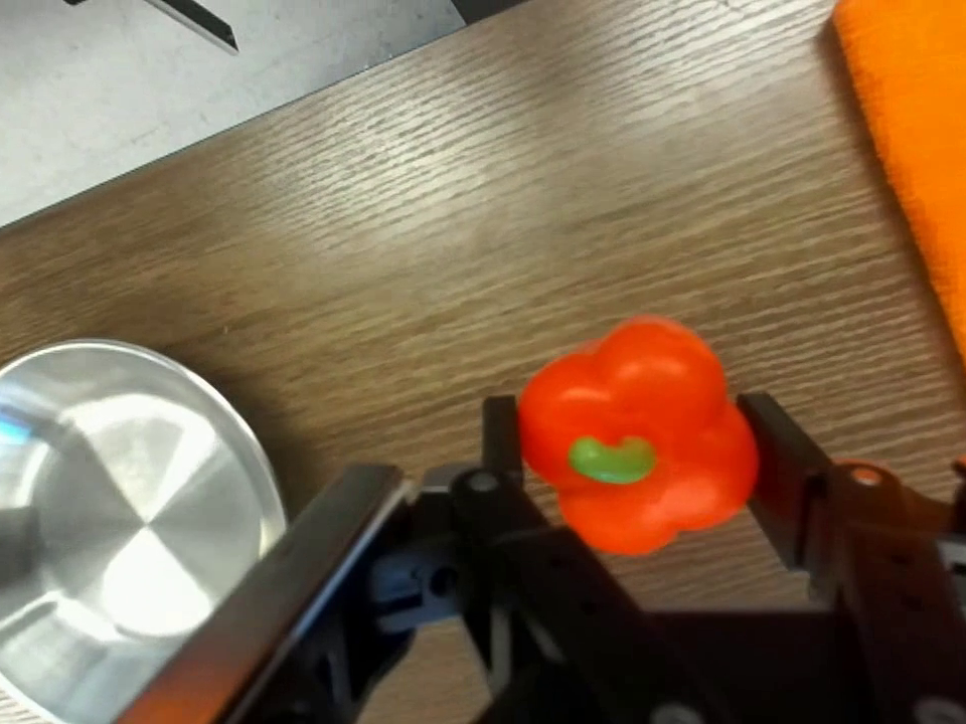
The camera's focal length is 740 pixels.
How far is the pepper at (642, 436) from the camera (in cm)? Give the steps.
Real span ≈ 4.5 cm
Edge pixels: (543, 480), (729, 398)
Apparent span = √((729 - 543)² + (480 - 398)²) = 203 px
Depth = focal length × real span / apparent span = 740 × 4.5 / 203 = 16.4 cm
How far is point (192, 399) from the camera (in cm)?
27.5
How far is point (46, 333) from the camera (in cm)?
29.4
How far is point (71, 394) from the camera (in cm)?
28.0
